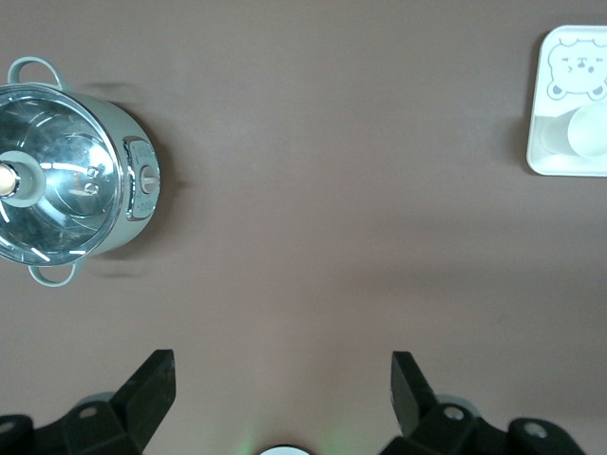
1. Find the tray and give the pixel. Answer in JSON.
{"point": [551, 153]}
